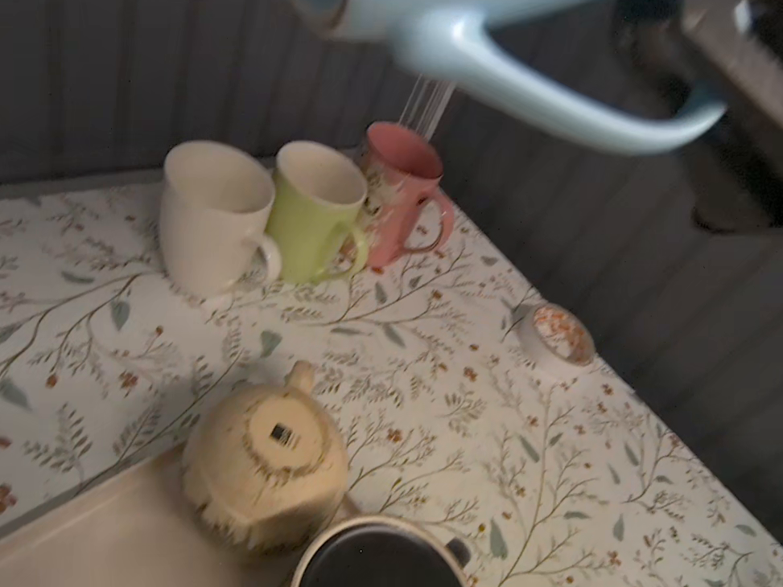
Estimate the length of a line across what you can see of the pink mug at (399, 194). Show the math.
Actual size ≈ 7.5 cm
Edges: (366, 196), (442, 192)
Size in pixels = √((442 − 366)² + (196 − 192)²) = 76 px
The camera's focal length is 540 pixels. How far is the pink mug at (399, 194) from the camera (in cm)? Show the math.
Distance = focal length × actual size / size in pixels = 540 × 7.5 / 76 = 53.3 cm
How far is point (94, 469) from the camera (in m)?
0.35
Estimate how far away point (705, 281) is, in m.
0.63
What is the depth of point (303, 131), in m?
0.68
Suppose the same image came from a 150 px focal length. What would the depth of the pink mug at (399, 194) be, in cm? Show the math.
Distance = focal length × actual size / size in pixels = 150 × 7.5 / 76 = 14.8 cm
